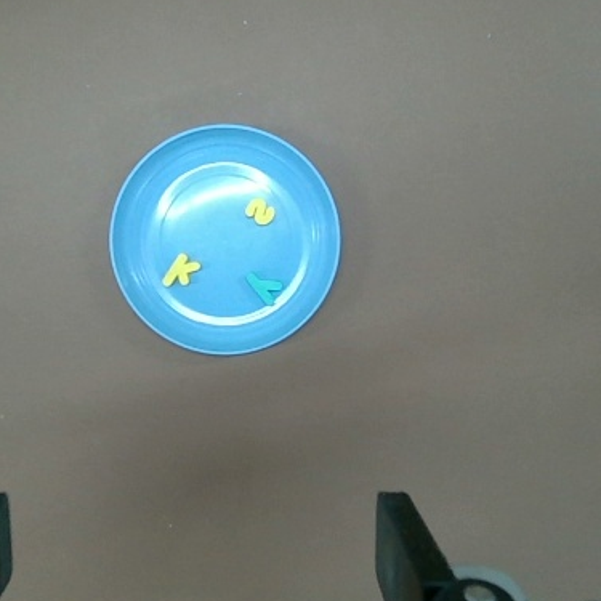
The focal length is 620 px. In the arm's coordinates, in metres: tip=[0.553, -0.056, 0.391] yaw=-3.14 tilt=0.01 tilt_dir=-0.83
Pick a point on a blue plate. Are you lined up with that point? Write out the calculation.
Blue plate: at (223, 241)
Going straight down, the gripper lands at: (225, 306)
Gap right in the image ≈ -0.001 m
Gap up in the image ≈ 0.058 m
Image right, in the arm's axes = (cos(yaw), sin(yaw)) = (cos(-3.14), sin(-3.14)) = (-1.000, -0.002)
Image up, in the arm's axes = (-sin(yaw), cos(yaw)) = (0.002, -1.000)
Move = gap right × image right + gap up × image up = -0.001 × (-1.000, -0.002) + 0.058 × (0.002, -1.000) = (0.001, -0.058) m
Target = tip + move = (0.553, -0.056) + (0.001, -0.058) = (0.554, -0.114) m
Distance to move = √(0.001² + (-0.058)²) = 0.058 m
Lined up (within 0.02 m)? 0.058 ≥ 0.02, so no
